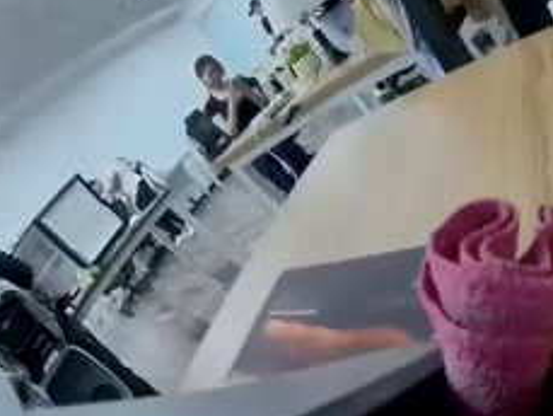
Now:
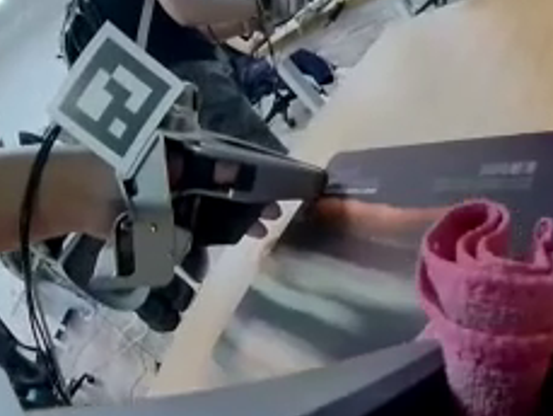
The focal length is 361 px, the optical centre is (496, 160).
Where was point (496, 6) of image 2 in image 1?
[430, 99]
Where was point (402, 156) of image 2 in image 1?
[340, 269]
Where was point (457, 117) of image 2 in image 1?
[391, 223]
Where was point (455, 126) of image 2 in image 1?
[389, 234]
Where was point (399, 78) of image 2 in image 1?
[341, 185]
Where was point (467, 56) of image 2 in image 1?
[401, 157]
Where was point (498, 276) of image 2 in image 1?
on the gripper
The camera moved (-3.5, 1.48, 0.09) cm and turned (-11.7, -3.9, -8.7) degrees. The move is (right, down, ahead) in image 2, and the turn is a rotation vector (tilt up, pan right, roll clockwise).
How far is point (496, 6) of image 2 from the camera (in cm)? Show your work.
Match in image 1: (430, 99)
Lens distortion: too large to triangulate
Depth ≈ 41.6 cm
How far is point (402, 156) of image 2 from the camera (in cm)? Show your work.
Match in image 1: (340, 269)
Lens distortion: too large to triangulate
Depth ≈ 27.3 cm
